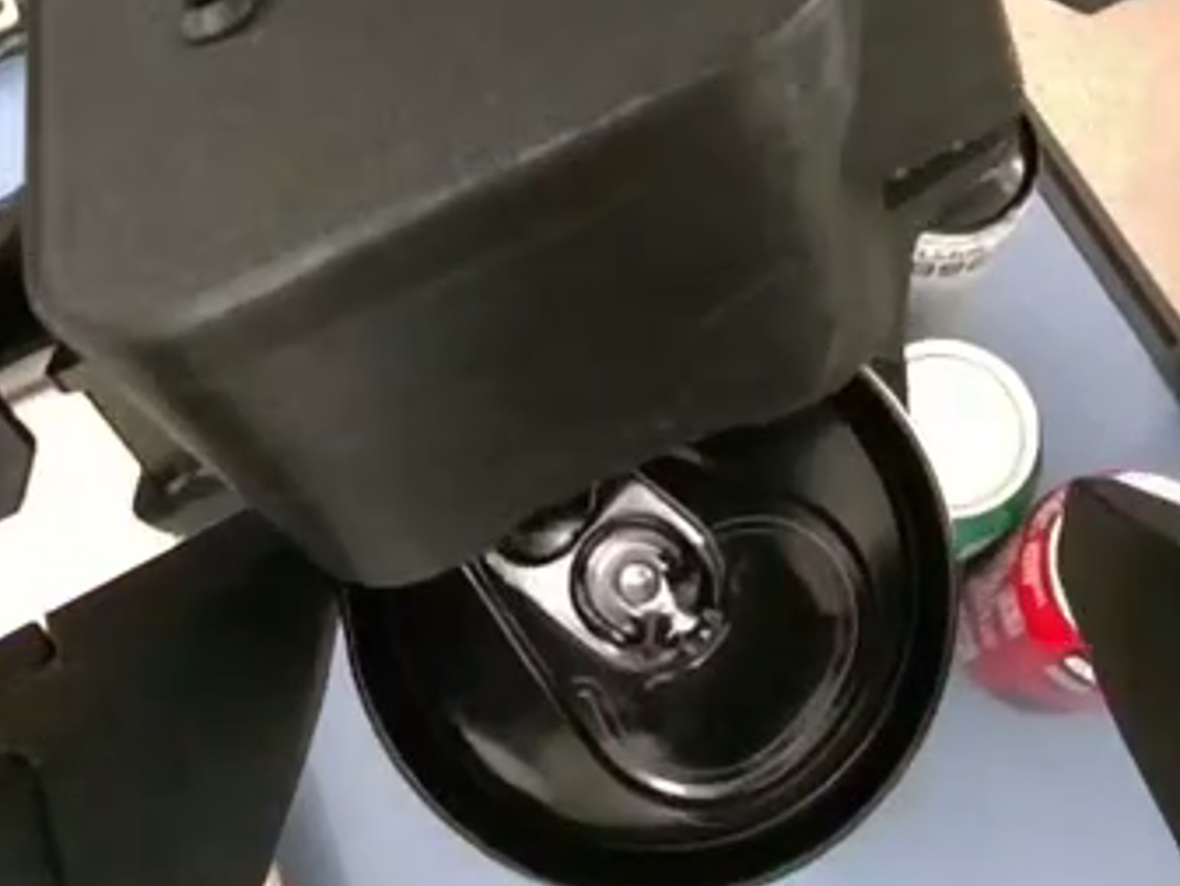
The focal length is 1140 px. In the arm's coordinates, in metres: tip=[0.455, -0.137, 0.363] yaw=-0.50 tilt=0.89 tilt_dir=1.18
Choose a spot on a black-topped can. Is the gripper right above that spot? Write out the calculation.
Black-topped can: at (660, 611)
Going straight down, the gripper lands at: (703, 531)
Gap right in the image ≈ -0.003 m
Gap up in the image ≈ -0.009 m
Image right, in the arm's axes = (cos(yaw), sin(yaw)) = (cos(-0.50), sin(-0.50)) = (0.878, -0.479)
Image up, in the arm's axes = (-sin(yaw), cos(yaw)) = (0.479, 0.878)
Move = gap right × image right + gap up × image up = -0.003 × (0.878, -0.479) + (-0.009) × (0.479, 0.878) = (-0.007, -0.006) m
Goal = tip + move = (0.455, -0.137) + (-0.007, -0.006) = (0.448, -0.143) m
Length of the move = √((-0.007)² + (-0.006)²) = 0.009 m
Lined up (within 0.02 m)? 0.009 < 0.02, so yes
